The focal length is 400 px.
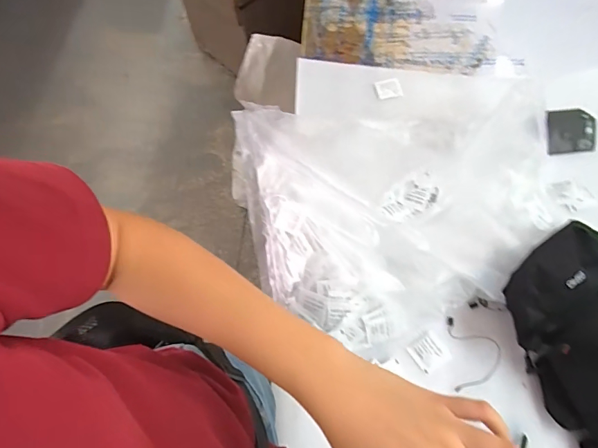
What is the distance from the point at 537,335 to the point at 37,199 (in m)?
0.490

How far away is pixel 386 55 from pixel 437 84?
115 mm

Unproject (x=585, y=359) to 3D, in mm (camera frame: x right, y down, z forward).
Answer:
(312, 147, 432)

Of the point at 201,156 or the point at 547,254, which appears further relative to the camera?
the point at 201,156

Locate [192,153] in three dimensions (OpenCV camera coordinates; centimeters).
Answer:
(-41.7, -27.8, 155.8)

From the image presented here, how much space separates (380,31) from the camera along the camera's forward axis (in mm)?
769

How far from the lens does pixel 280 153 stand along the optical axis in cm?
56.5

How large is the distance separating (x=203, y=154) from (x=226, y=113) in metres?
0.244

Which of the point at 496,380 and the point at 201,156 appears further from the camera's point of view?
the point at 201,156

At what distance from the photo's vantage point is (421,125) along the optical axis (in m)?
0.631

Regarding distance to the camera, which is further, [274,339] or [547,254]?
[547,254]

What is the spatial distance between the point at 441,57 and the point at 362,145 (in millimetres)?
319

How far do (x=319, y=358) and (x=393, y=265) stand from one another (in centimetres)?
22.6

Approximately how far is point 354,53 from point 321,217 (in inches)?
16.00

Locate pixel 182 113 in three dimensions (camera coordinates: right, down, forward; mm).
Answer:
(-504, -477, 1716)

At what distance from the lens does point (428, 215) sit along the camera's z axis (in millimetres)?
437

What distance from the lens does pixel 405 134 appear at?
2.025ft

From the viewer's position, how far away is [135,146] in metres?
1.475

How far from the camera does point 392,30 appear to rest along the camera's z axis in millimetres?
772

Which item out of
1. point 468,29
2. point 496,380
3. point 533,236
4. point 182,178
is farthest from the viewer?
point 182,178

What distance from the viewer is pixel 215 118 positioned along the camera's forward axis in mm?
1680

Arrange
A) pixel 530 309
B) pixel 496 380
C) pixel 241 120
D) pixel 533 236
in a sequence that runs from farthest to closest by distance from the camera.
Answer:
pixel 241 120 → pixel 533 236 → pixel 496 380 → pixel 530 309

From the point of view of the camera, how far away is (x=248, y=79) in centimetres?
116.7
